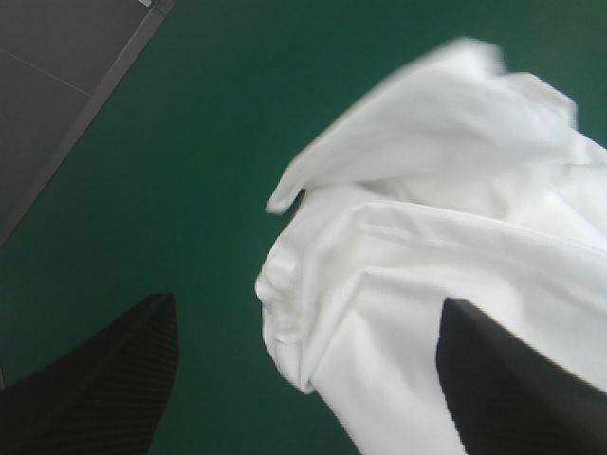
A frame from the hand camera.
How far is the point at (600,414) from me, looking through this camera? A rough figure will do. 7 centimetres
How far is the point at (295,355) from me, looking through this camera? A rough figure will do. 28 centimetres
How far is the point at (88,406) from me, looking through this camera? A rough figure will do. 8 centimetres
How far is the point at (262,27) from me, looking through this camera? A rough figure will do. 41 centimetres
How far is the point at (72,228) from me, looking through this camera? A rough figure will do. 49 centimetres
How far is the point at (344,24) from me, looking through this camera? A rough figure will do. 36 centimetres
